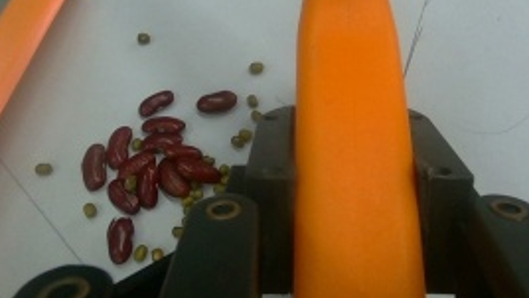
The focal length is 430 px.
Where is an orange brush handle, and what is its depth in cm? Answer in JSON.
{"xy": [358, 267], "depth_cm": 7.2}
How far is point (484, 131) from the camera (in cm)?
17.9
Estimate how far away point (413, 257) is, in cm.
7.4
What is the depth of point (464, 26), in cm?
20.4
